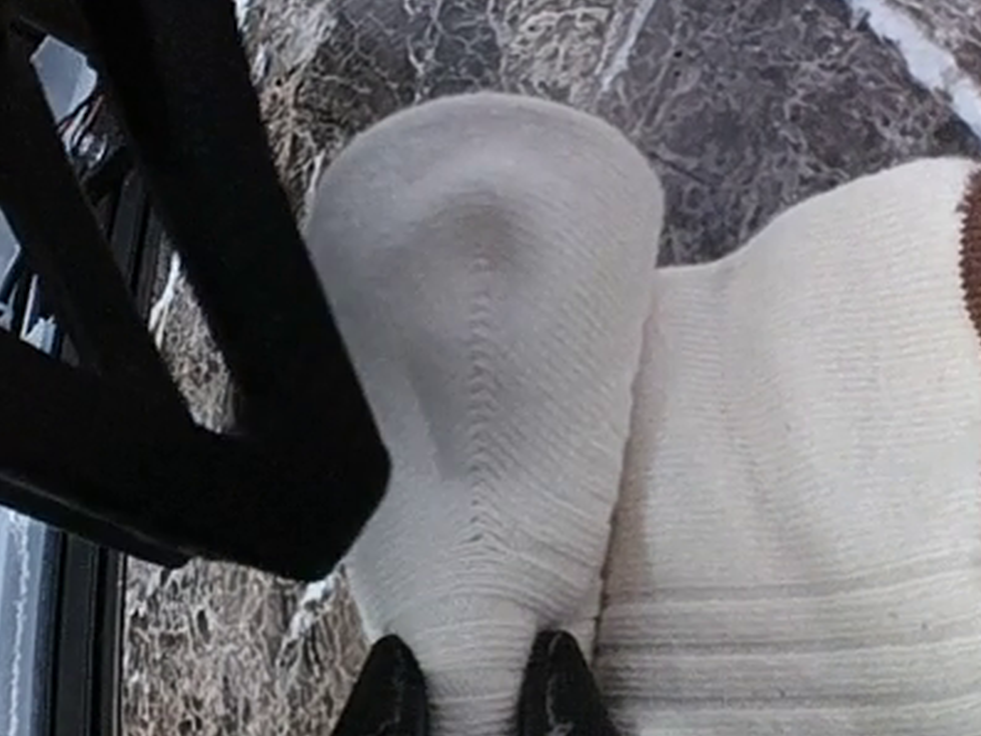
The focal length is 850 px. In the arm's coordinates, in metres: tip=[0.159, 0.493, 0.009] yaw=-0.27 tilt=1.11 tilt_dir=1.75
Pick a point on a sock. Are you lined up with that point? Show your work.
Sock: at (485, 225)
Going straight down, the gripper lands at: (473, 675)
Error right in the picture ≈ 0.018 m
Error up in the picture ≈ 0.047 m
Picture right, in the arm's axes = (cos(yaw), sin(yaw)) = (cos(-0.27), sin(-0.27)) = (0.964, -0.267)
Picture up, in the arm's axes = (-sin(yaw), cos(yaw)) = (0.267, 0.964)
Move = error right × picture right + error up × picture up = 0.018 × (0.964, -0.267) + 0.047 × (0.267, 0.964) = (0.030, 0.041) m
Goal = tip + move = (0.159, 0.493) + (0.030, 0.041) = (0.189, 0.534) m
Length of the move = √(0.030² + 0.041²) = 0.051 m
Lined up (within 0.02 m)? 0.051 ≥ 0.02, so no
